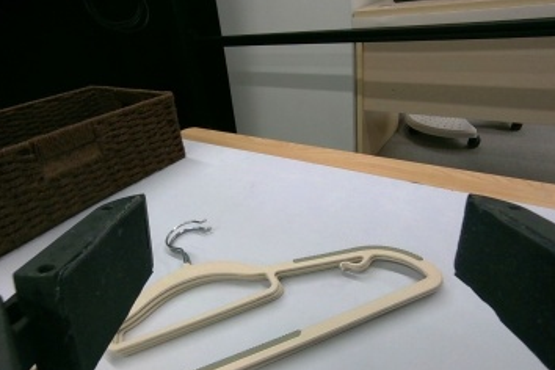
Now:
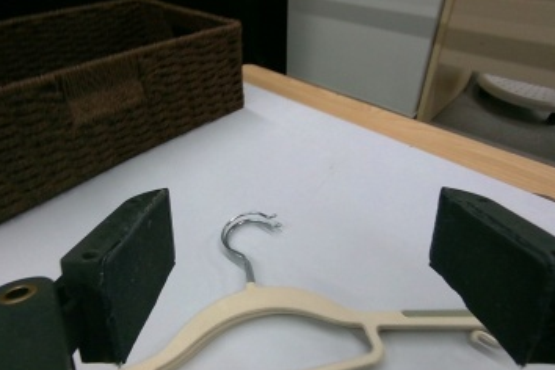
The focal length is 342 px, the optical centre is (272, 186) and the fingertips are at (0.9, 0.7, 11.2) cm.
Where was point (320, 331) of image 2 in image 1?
[238, 287]
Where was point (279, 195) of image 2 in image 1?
[212, 210]
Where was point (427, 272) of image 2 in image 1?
[321, 240]
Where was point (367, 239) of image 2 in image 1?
[276, 226]
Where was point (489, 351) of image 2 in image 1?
[355, 277]
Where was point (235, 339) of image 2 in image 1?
[178, 302]
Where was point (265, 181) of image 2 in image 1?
[201, 202]
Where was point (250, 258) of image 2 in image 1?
[188, 251]
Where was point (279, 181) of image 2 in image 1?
[212, 201]
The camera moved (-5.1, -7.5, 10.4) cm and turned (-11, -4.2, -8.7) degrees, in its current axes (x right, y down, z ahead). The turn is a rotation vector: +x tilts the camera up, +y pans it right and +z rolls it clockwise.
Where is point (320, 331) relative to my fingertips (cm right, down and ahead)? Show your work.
In image 1: (238, 287)
Lens distortion: small
Corrected for the turn = (238, 287) rotated by (11, 4.2, 8.7) degrees = (255, 214)
Disparity in y = 214 - 331 = -117 px
Pixels from centre = 214 - 186 = 28 px
Depth = (focal length * move down - pixels from centre * move ahead) / disparity = (342 * (-7.5) - 28 * 10.4) / (-117) = (-2565 - 291.2) / (-117) = -2856.2 / (-117) = 24.4 cm
Right of the camera = (x - centre x) * depth / focal length = (320 - 272) * 24.4 / 342 = 3.4 cm
Down from the camera = (y - centre y) * depth / focal length = (331 - 186) * 24.4 / 342 = 10.3 cm
From the fingertips = (right, down, depth) - fingertips = (3.4, 10.3, 24.4) - (0.9, 0.7, 11.2) = (2.5, 9.6, 13.2) cm
Between the fingers? no
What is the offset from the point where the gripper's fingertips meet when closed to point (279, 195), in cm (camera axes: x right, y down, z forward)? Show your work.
In image 1: (212, 210)
Lens distortion: small
Corrected for the turn = (212, 210) rotated by (11, 4.2, 8.7) degrees = (239, 137)
Disparity in y = 137 - 195 = -58 px
Pixels from centre = 137 - 186 = -49 px
Depth = (focal length * move down - pixels from centre * move ahead) / disparity = (342 * (-7.5) - (-49) * 10.4) / (-58) = (-2565 - (-509.6)) / (-58) = -2055.4 / (-58) = 35.4 cm
Right of the camera = (x - centre x) * depth / focal length = (279 - 272) * 35.4 / 342 = 0.7 cm
Down from the camera = (y - centre y) * depth / focal length = (195 - 186) * 35.4 / 342 = 0.9 cm
From the fingertips = (right, down, depth) - fingertips = (0.7, 0.9, 35.4) - (0.9, 0.7, 11.2) = (-0.2, 0.2, 24.2) cm
Between the fingers? no
